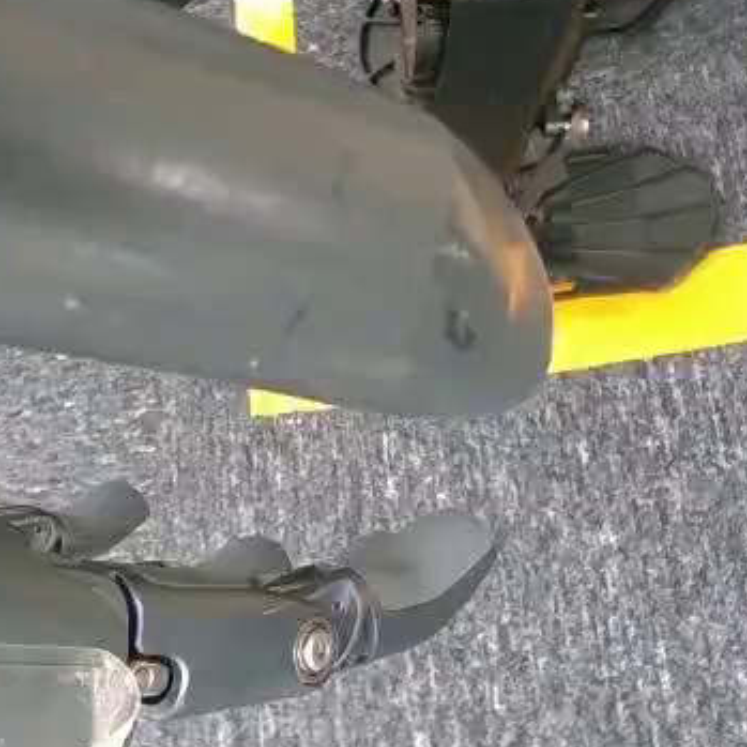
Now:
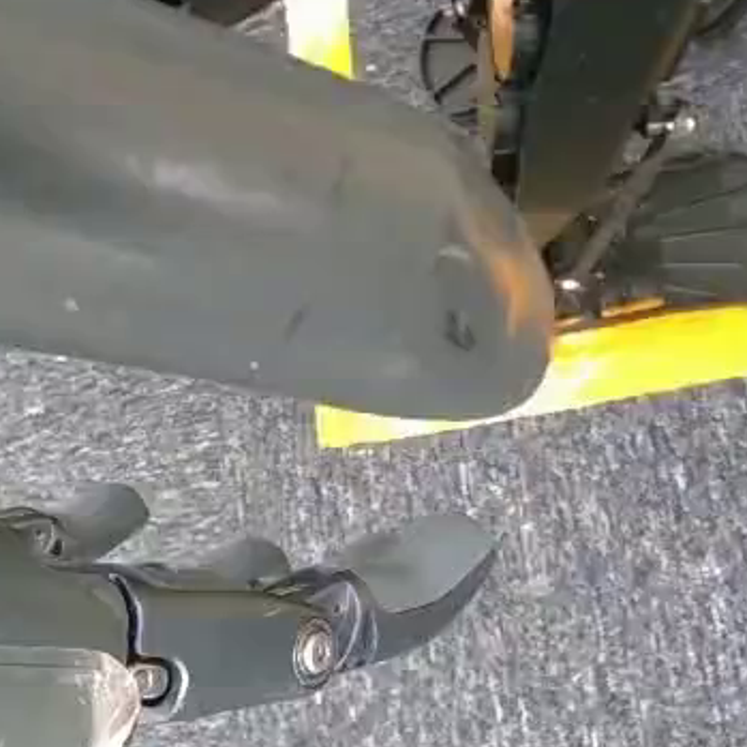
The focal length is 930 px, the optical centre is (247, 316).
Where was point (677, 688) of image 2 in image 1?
[571, 646]
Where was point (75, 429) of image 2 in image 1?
[18, 392]
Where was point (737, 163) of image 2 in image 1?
[649, 156]
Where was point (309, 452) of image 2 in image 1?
[241, 420]
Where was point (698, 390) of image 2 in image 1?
[604, 370]
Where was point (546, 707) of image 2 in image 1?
[453, 663]
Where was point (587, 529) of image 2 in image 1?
[497, 498]
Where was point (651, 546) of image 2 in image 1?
[555, 515]
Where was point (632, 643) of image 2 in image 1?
[533, 605]
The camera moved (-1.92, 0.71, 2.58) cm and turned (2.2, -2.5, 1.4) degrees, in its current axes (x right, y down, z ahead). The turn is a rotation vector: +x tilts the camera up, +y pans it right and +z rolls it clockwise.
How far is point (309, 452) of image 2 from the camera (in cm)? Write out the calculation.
Match in image 1: (241, 420)
Lens distortion: small
With the camera's turn undone = (241, 420) rotated by (-2.2, 2.5, -1.4) degrees = (285, 456)
Shift in x = 285 - 309 = -24 px
Pixels from centre = 285 - 247 = 38 px
Depth = (focal length × move right - pixels from centre × move ahead) / shift = (930 × (-1.92) - 38 × 2.58) / (-24) = (-1785.6 - 98.04) / (-24) = -1883.64 / (-24) = 78.5 cm
